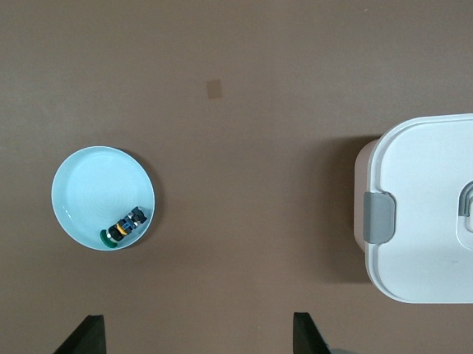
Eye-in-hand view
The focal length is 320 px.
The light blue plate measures 18.4 cm across.
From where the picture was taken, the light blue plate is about 55.9 cm away.
